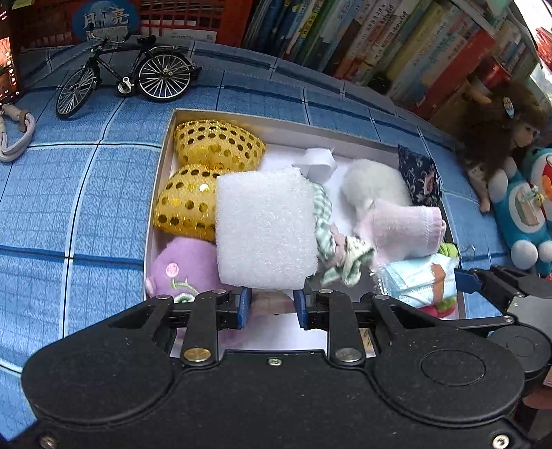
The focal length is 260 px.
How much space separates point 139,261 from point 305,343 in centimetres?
14.4

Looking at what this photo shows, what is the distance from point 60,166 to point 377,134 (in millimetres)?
388

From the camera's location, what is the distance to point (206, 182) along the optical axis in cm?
17.0

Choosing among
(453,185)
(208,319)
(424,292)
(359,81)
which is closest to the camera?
(208,319)

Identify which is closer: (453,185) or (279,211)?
(279,211)

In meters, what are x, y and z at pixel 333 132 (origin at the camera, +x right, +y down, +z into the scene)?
(0.060, -0.087, 0.249)

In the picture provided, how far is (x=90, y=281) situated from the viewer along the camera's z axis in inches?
6.11

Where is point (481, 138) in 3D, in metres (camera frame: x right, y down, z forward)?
(0.376, -0.144, 0.339)

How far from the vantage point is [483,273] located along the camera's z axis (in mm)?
160

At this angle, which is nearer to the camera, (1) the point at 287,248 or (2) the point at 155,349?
(2) the point at 155,349

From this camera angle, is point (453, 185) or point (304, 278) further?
point (453, 185)

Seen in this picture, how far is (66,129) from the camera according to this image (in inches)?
7.46

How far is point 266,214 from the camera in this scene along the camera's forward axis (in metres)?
0.130

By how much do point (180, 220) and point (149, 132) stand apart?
0.120 meters

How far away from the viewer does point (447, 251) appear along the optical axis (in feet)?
0.686

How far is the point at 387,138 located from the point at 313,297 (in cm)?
30.9

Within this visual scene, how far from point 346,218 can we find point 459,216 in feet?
0.749

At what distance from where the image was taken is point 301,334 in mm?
188

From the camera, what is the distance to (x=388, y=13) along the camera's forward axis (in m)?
0.259

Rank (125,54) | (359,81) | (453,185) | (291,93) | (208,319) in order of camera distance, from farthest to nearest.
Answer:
(359,81)
(453,185)
(291,93)
(125,54)
(208,319)

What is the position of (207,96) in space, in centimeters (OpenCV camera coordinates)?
(-7.7, -13.9, 26.5)

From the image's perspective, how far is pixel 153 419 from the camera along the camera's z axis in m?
0.036

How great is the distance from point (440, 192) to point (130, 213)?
0.289 m
